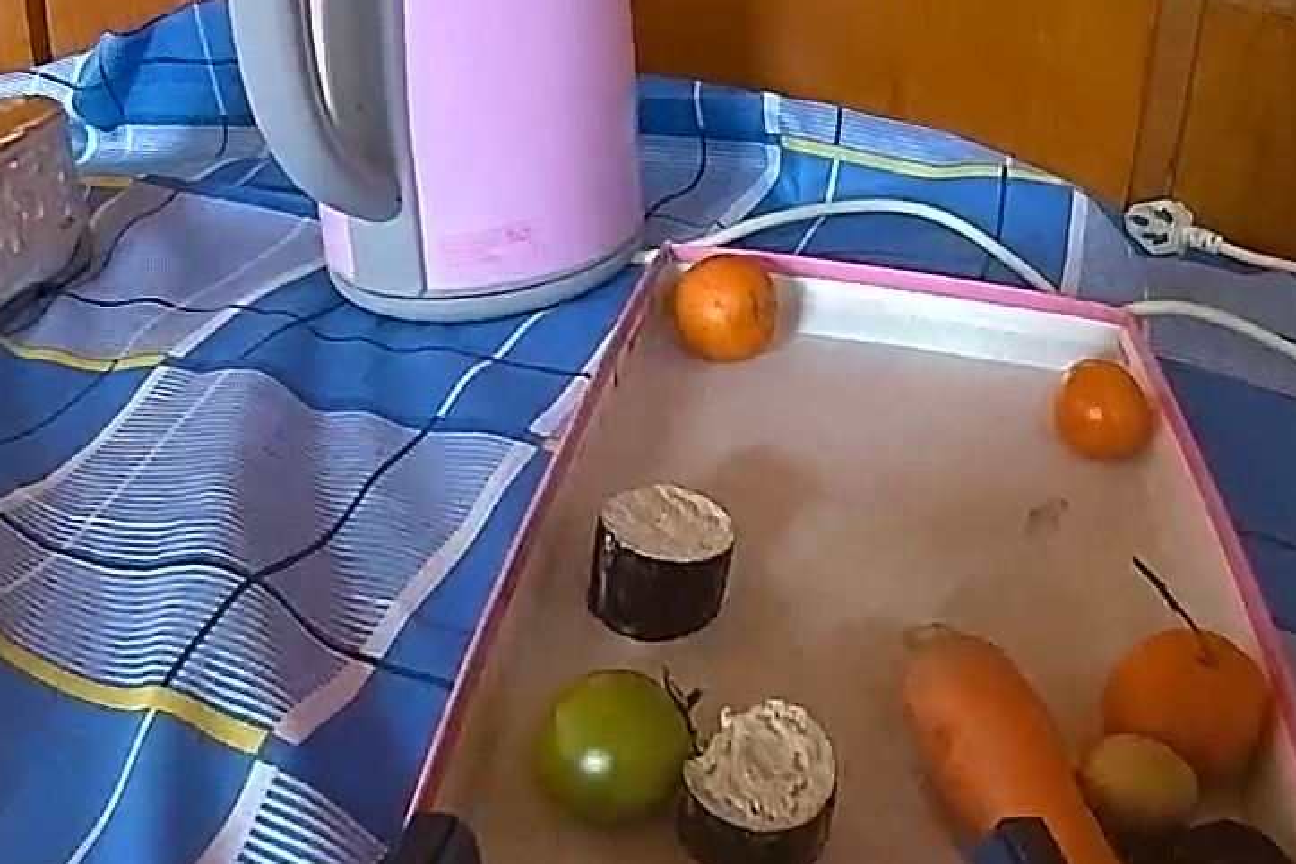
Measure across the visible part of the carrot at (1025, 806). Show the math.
Physical size: about 2.6 cm
Edges: (970, 837), (1079, 777)
Size in pixels = sqrt((1079 - 970)^2 + (837 - 777)^2) = 124 px
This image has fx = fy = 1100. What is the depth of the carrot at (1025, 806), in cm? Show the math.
Distance = focal length * physical size / size in pixels = 1100 * 2.6 / 124 = 23.1 cm
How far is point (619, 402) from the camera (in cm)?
35.5
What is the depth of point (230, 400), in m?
0.369
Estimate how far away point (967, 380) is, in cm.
40.4
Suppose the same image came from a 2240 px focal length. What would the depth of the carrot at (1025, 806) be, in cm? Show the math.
Distance = focal length * physical size / size in pixels = 2240 * 2.6 / 124 = 47.0 cm
